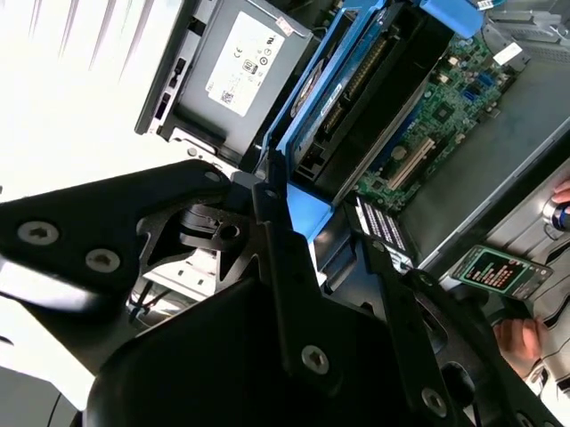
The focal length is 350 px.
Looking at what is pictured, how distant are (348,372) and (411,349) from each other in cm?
1.8

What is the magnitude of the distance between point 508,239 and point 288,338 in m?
0.627

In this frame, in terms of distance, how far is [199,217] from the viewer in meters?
0.105

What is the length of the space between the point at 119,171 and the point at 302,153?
1.539 feet

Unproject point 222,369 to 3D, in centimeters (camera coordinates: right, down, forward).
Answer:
(-1.1, 2.8, 6.2)

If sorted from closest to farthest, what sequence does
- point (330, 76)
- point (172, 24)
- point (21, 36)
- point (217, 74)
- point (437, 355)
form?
point (437, 355) → point (330, 76) → point (172, 24) → point (217, 74) → point (21, 36)

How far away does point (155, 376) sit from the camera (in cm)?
5.6

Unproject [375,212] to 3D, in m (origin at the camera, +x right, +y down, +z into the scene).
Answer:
(0.133, 0.001, 0.510)

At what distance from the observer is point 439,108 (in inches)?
17.98

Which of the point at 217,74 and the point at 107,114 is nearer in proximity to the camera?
the point at 217,74

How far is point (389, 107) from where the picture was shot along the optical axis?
0.135 meters

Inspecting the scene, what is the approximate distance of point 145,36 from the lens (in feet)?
0.964

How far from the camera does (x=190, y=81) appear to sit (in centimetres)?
31.6

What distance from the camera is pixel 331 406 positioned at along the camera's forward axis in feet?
0.207

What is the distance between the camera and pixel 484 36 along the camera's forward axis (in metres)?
0.417

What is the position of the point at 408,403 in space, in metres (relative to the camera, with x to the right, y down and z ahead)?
(0.024, 0.036, 0.066)

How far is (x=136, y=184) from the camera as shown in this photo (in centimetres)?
8.8

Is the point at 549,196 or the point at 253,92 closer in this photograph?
the point at 253,92

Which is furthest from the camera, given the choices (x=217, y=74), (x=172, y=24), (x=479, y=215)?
(x=479, y=215)

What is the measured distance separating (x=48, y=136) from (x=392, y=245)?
50.9cm

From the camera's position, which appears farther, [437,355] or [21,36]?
[21,36]

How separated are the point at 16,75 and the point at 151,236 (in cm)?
53.1
